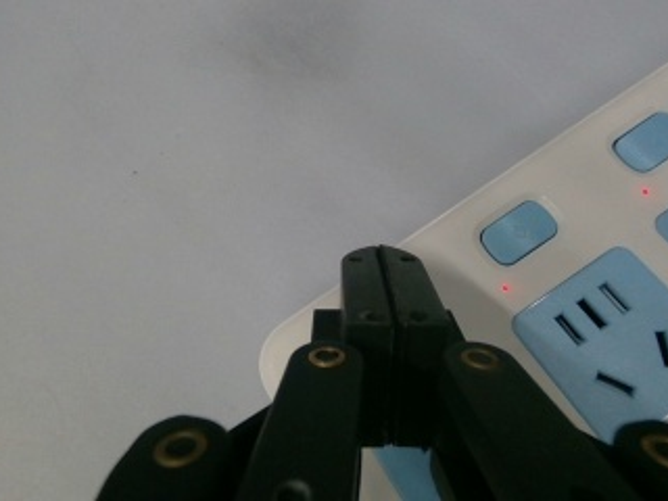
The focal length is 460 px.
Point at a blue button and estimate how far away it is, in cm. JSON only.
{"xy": [518, 234], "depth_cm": 11.2}
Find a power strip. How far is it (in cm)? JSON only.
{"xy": [600, 259], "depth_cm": 10.6}
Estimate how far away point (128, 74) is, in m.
0.19
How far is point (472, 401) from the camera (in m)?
0.06
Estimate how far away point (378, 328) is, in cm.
7.4
